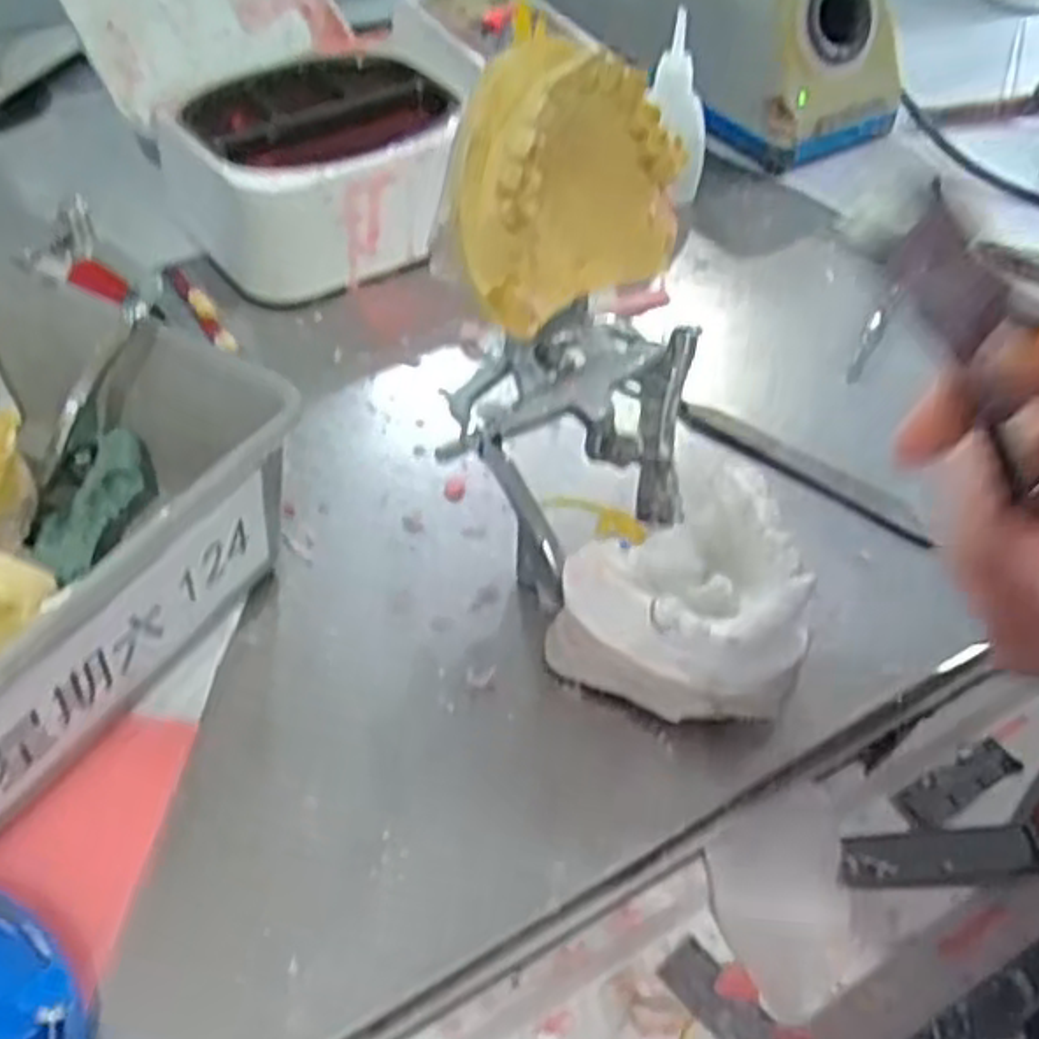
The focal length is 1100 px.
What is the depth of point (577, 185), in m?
0.274
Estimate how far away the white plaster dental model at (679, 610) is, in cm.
32.6
